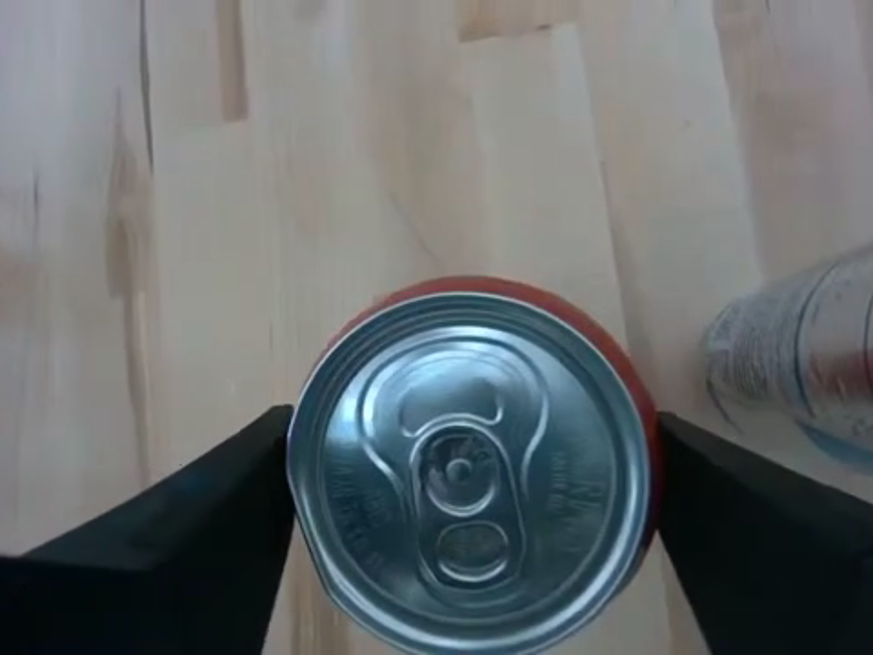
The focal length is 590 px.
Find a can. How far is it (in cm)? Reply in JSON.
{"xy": [473, 428], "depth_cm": 8.6}
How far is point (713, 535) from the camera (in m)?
0.08
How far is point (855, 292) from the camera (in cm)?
10.6
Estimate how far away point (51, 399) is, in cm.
23.9
